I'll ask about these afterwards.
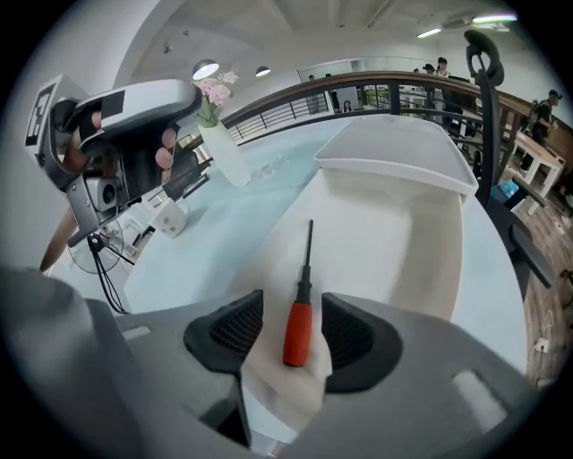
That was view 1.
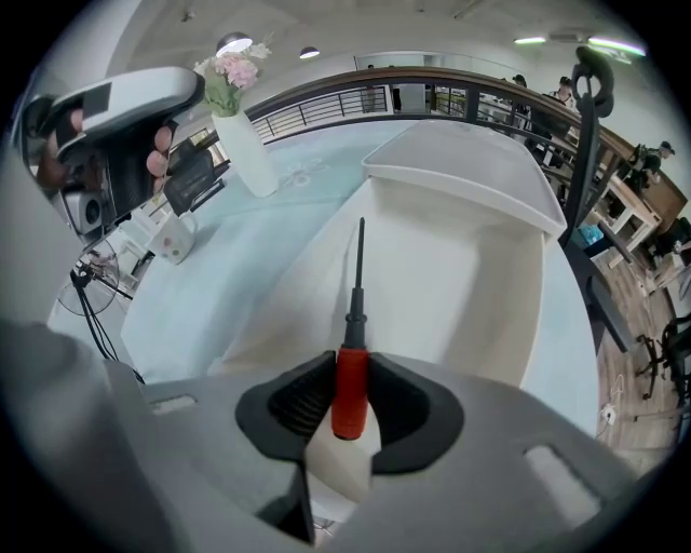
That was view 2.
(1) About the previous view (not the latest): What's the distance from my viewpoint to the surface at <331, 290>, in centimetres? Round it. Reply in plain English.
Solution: Roughly 13 cm.
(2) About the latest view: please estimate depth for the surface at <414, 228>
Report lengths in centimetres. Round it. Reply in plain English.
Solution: I'd say 17 cm.
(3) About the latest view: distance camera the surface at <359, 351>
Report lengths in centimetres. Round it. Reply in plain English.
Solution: That's 10 cm.
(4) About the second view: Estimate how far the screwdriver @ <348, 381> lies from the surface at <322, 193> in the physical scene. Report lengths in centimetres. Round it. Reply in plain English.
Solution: They're about 29 cm apart.
